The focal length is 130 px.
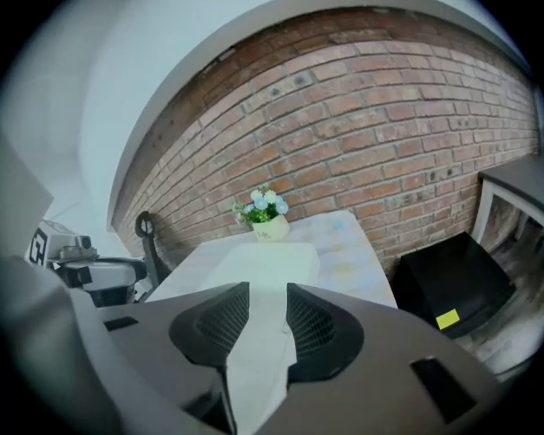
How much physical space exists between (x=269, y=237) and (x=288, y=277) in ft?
0.72

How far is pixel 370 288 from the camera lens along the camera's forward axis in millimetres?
186

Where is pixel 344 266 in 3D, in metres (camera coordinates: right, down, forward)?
(0.156, 0.105, 0.251)

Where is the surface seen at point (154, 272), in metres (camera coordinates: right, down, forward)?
(-0.691, 0.322, 0.585)

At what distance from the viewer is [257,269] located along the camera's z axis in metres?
0.27

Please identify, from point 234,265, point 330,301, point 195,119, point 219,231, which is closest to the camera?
point 330,301

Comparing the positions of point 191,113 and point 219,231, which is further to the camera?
point 219,231

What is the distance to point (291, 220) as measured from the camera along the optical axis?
1.674 feet

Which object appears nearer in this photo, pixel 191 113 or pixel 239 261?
pixel 239 261

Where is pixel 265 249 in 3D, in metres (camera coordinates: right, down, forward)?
(-0.017, 0.077, 0.311)

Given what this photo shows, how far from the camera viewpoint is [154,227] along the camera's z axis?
82.9cm

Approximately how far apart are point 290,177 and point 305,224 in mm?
176

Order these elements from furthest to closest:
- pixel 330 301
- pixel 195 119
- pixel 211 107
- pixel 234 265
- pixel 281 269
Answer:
pixel 195 119 > pixel 211 107 > pixel 234 265 > pixel 281 269 > pixel 330 301

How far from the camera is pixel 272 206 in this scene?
40.6cm

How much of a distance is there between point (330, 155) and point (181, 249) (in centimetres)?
105.0

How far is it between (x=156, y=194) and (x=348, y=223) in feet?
3.31

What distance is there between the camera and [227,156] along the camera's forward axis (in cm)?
45.8

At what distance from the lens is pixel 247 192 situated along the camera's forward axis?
0.51m

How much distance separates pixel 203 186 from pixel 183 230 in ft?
1.24

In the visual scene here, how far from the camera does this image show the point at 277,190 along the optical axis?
1.549 ft

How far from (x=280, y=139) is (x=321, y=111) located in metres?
0.15

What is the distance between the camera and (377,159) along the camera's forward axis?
335 mm

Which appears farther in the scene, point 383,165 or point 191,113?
point 191,113
